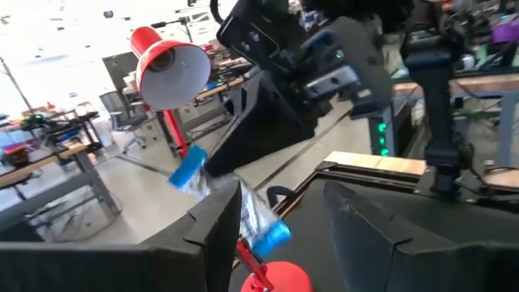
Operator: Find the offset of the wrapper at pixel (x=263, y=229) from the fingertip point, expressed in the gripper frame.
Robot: 0.3 inches to the left / 1.6 inches down / 1.2 inches forward
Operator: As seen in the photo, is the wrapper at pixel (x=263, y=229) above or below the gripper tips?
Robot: below
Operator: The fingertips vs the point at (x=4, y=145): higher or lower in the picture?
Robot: lower
